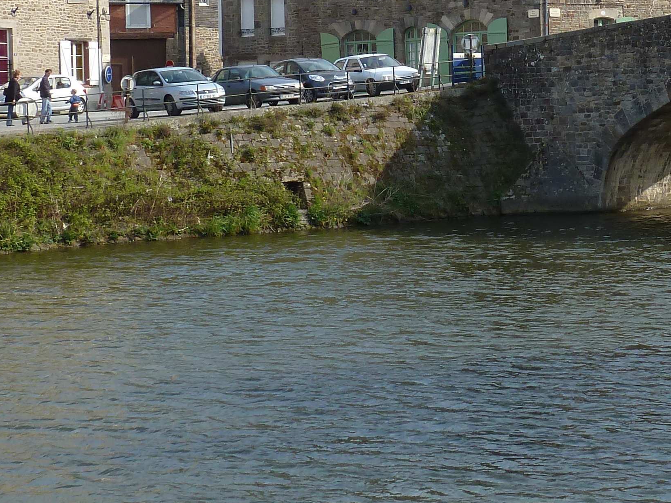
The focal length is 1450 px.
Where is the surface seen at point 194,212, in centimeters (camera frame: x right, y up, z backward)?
(-254, 72, -2686)

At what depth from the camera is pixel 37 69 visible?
41.6 meters

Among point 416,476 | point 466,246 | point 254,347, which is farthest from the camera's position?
point 466,246

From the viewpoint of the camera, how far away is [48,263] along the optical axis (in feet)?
76.5

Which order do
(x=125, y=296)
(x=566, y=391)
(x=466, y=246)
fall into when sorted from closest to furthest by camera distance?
(x=566, y=391) < (x=125, y=296) < (x=466, y=246)

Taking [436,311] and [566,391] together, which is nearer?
[566,391]

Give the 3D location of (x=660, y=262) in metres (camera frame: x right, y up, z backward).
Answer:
(4.88, -0.19, -21.59)

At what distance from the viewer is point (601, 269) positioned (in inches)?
829

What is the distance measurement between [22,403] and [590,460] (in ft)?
17.8

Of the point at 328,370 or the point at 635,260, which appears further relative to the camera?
the point at 635,260

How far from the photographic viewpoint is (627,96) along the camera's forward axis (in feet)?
91.3

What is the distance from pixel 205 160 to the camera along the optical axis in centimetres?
2755

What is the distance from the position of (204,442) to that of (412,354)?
3.67m

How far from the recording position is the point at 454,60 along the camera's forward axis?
32666mm

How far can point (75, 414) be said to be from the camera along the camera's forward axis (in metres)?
13.2

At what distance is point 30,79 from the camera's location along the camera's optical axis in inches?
1612

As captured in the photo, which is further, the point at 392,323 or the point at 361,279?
the point at 361,279

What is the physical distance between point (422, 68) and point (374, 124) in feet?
23.5

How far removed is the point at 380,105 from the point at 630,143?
522 cm

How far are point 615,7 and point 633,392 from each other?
86.2ft

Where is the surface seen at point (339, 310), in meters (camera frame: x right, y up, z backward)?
(0.06, -0.72, -18.09)

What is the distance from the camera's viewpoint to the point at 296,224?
27.7 meters

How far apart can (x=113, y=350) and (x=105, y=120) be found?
15331 millimetres
